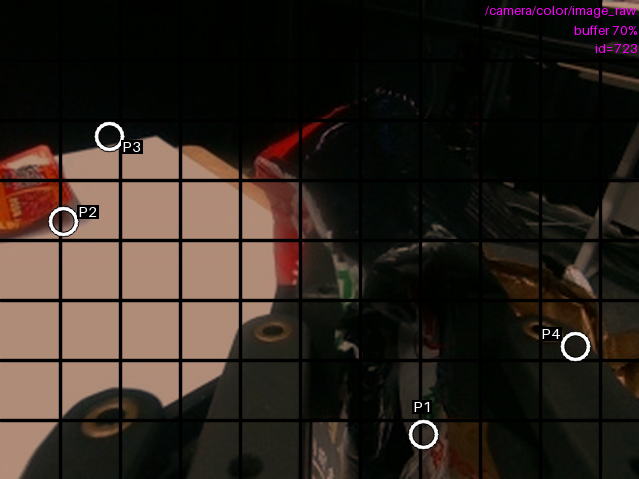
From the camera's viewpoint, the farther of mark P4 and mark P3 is mark P3.
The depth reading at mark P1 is 0.08m.
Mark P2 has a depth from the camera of 0.50m.
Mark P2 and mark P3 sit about 0.94m from each other.
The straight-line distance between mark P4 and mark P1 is 0.03m.
